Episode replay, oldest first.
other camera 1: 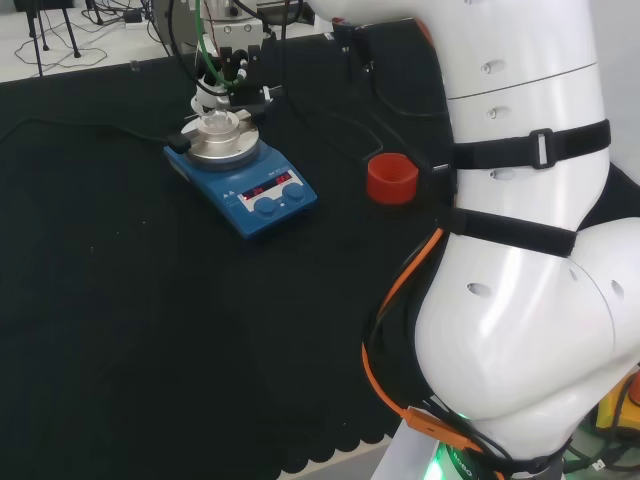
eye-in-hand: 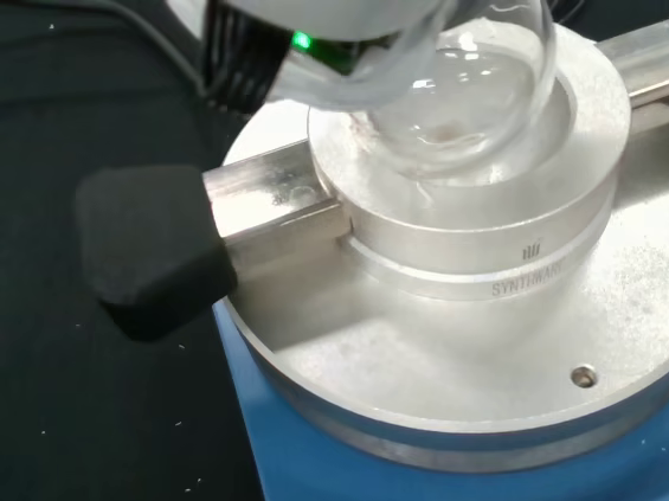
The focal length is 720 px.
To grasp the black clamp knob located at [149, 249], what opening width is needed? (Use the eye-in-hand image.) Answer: 0.030 m.
